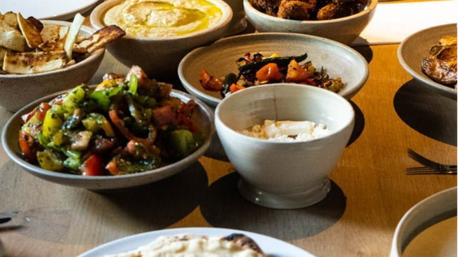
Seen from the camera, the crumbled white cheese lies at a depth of 81 cm.
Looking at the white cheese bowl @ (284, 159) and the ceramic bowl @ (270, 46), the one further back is the ceramic bowl.
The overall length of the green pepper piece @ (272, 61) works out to 8 cm.
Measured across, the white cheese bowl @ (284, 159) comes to 11 cm.
